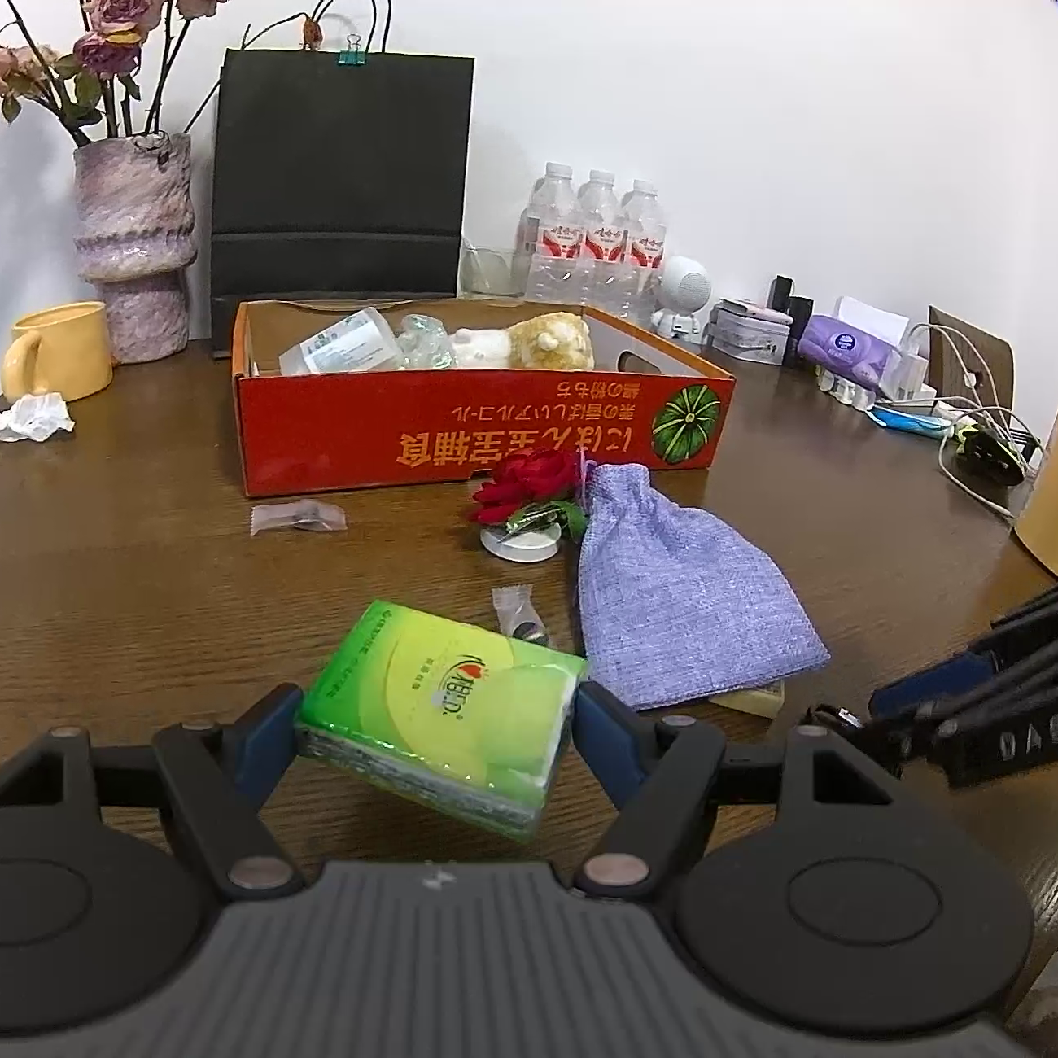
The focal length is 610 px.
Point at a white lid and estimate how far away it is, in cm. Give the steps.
Position in the image: (519, 544)
Edge pixels: (483, 547), (559, 541)
Span in pixels = √((559 - 483)² + (547 - 541)²) = 76 px
Physical span ≈ 3.8 cm
Depth = focal length × physical span / span in pixels = 610 × 3.8 / 76 = 30.5 cm
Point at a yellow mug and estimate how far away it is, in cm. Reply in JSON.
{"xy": [58, 351], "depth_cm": 43.5}
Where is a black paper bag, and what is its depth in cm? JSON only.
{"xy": [343, 172], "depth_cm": 51.1}
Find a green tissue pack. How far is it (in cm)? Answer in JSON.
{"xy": [444, 709], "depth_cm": 14.1}
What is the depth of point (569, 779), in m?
0.19
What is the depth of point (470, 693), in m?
0.14
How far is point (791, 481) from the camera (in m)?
0.42
